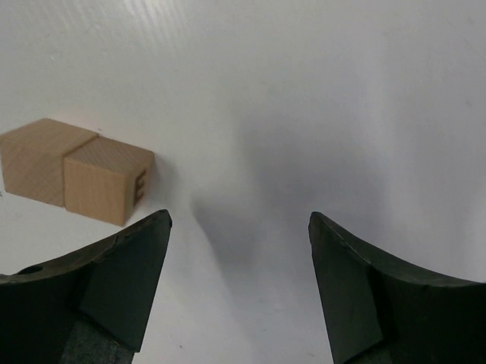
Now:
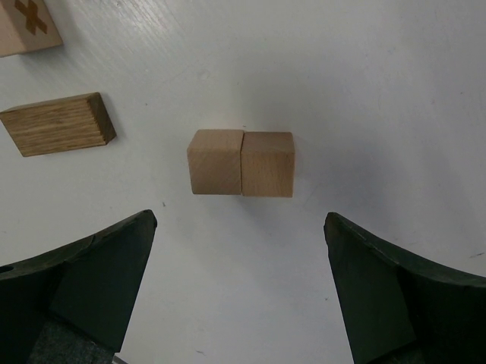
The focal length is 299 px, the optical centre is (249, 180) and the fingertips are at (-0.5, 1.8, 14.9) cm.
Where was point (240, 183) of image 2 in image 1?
[62, 195]
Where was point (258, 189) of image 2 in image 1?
[83, 207]
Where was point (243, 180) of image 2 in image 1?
[66, 191]
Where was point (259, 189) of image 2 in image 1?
[84, 207]
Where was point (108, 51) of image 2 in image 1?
out of view
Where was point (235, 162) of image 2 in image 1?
[55, 168]
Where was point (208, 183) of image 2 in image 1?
[24, 184]
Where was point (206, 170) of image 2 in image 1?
[20, 167]
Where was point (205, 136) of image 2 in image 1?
[41, 127]
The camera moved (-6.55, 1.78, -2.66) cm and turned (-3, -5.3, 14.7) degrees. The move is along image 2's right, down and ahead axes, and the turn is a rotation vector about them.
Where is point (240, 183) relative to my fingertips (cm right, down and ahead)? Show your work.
Same point in image 1: (62, 195)
Lens distortion: small
With the camera's turn undone = (62, 195) rotated by (3, 5.3, -14.7) degrees = (106, 220)
Shift in x = 106 - 240 = -134 px
Pixels from centre = 106 - 249 = -143 px
Depth = (focal length * move right - pixels from centre * move ahead) / shift = (299 * (-6.55) - (-143) * (-2.66)) / (-134) = (-1958.45 - 380.38) / (-134) = -2338.83 / (-134) = 17.5 cm
Right of the camera = (x - centre x) * depth / focal length = (240 - 249) * 17.5 / 299 = -0.5 cm
Down from the camera = (y - centre y) * depth / focal length = (183 - 180) * 17.5 / 299 = 0.2 cm
Offset = (right, down, depth) - fingertips = (-0.5, 0.2, 17.5) - (-0.5, 1.8, 14.9) = (0.0, -1.6, 2.6) cm
Would the fingertips close on that exact spot? no
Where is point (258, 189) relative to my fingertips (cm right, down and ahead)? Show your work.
Same point in image 1: (83, 207)
Lens distortion: small
With the camera's turn undone = (83, 207) rotated by (3, 5.3, -14.7) degrees = (128, 226)
Shift in x = 128 - 258 = -130 px
Pixels from centre = 128 - 249 = -121 px
Depth = (focal length * move right - pixels from centre * move ahead) / shift = (299 * (-6.55) - (-121) * (-2.66)) / (-130) = (-1958.45 - 321.86) / (-130) = -2280.31 / (-130) = 17.5 cm
Right of the camera = (x - centre x) * depth / focal length = (258 - 249) * 17.5 / 299 = 0.5 cm
Down from the camera = (y - centre y) * depth / focal length = (189 - 180) * 17.5 / 299 = 0.5 cm
Offset = (right, down, depth) - fingertips = (0.5, 0.5, 17.5) - (-0.5, 1.8, 14.9) = (1.0, -1.3, 2.6) cm
Would the fingertips close on that exact spot? no
